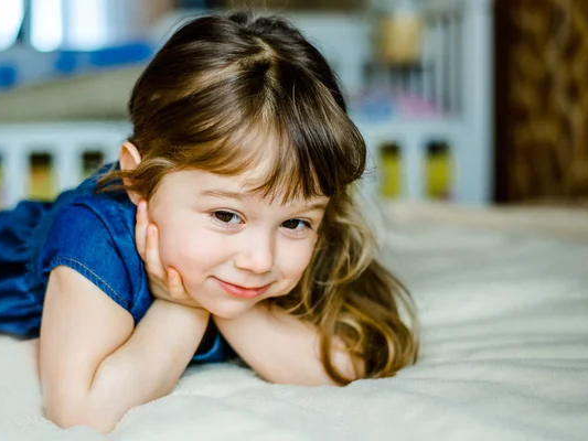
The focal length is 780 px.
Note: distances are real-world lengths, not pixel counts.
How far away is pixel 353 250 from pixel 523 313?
11.1 inches

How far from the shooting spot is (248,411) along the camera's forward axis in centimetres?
66

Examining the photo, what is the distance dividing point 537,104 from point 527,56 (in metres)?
0.18

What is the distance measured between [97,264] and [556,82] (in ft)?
7.13

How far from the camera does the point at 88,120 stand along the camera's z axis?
230cm

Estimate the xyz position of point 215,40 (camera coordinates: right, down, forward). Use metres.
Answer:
(-0.08, -0.17, 0.75)

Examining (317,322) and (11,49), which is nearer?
(317,322)

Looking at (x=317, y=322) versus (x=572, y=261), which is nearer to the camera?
(x=317, y=322)

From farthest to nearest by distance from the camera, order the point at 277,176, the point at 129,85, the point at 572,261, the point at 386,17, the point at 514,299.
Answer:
the point at 386,17, the point at 129,85, the point at 572,261, the point at 514,299, the point at 277,176

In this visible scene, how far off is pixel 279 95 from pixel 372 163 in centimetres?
21

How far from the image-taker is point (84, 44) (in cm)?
387

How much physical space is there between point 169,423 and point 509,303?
1.92 ft

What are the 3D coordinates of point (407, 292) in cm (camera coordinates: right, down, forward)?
(13, 8, 90)

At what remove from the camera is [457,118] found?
2.48 m

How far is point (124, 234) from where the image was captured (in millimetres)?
791

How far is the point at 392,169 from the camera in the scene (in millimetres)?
2472

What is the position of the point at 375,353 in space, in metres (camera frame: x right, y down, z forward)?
(0.09, 0.14, 0.85)

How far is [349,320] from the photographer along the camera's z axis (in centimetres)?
86

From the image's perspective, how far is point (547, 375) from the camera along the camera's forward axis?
73 centimetres

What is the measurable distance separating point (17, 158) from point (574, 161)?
5.66 feet

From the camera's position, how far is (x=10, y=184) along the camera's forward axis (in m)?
2.18

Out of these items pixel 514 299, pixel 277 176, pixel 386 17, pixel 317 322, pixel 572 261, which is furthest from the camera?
pixel 386 17

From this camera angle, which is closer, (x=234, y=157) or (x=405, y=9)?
(x=234, y=157)
